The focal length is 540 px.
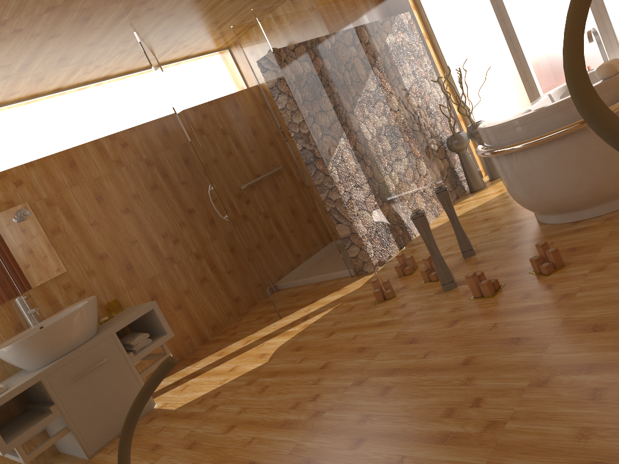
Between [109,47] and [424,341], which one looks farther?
[109,47]

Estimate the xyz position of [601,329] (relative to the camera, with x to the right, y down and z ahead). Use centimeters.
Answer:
(106, 35, 194)

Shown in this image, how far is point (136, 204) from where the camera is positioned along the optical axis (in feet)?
13.4

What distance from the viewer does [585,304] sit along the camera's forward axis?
2152 mm

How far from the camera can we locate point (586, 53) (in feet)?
14.4

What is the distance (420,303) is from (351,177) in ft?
4.14

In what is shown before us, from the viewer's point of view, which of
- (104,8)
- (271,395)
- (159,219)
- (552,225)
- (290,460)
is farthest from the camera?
(159,219)

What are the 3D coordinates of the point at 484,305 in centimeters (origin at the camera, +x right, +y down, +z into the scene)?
(84, 35, 256)

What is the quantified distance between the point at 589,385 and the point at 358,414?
0.87 m

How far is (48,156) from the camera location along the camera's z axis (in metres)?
3.70

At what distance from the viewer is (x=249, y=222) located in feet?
15.7

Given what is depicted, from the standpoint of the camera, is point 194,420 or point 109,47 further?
point 109,47

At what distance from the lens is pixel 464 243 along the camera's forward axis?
3281 mm

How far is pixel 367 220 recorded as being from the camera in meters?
3.92

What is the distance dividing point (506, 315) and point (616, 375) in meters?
0.71

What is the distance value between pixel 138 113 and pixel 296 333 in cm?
230

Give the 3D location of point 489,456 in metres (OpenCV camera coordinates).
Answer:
(0.54, 0.67, 1.60)

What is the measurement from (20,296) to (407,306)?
2372 mm

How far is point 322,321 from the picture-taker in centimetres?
342

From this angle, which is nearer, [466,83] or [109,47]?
[109,47]

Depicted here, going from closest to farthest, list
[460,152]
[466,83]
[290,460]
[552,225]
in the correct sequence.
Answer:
[290,460], [552,225], [460,152], [466,83]

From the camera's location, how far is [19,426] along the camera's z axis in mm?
3014

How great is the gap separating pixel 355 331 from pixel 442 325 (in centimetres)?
58
